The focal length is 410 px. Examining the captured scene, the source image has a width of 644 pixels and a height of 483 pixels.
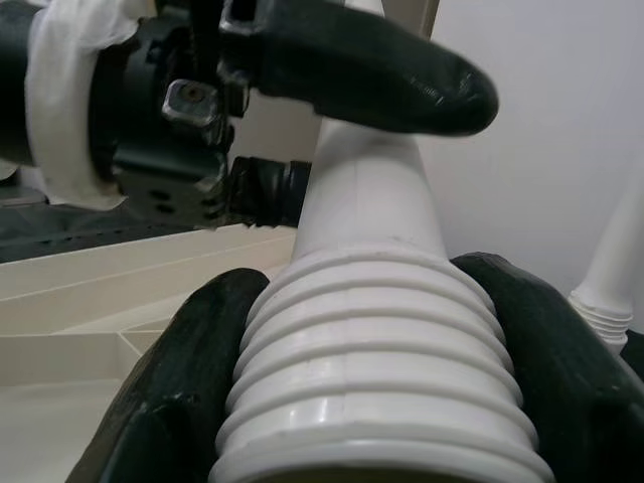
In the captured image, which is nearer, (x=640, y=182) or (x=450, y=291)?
(x=450, y=291)

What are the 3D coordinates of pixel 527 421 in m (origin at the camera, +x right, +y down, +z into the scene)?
(0.030, 0.026, 0.058)

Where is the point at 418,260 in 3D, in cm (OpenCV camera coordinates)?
(1.5, 0.3, 6.3)

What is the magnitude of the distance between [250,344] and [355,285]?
0.02 metres

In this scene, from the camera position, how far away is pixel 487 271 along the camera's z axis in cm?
8.0

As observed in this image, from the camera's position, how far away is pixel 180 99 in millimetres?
94

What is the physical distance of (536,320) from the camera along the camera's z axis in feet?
0.21

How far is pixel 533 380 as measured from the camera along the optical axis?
61 mm

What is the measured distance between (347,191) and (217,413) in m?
0.05

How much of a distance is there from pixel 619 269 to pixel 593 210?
6.2cm

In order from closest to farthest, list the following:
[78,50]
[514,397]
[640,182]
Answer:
[514,397] → [78,50] → [640,182]

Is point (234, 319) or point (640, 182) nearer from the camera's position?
point (234, 319)

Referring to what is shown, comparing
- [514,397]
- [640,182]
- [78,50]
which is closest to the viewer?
[514,397]

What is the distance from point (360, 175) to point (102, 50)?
0.06 meters

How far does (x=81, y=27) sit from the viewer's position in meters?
0.09

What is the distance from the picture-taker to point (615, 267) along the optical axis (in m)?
0.40

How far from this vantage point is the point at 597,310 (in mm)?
412

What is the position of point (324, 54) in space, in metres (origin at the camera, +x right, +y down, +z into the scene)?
(0.001, -0.035, 0.077)

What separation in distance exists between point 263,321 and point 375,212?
0.100 ft

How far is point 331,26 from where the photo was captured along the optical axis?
7.8cm

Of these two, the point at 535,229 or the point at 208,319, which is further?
the point at 535,229

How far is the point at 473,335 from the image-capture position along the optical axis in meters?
0.06
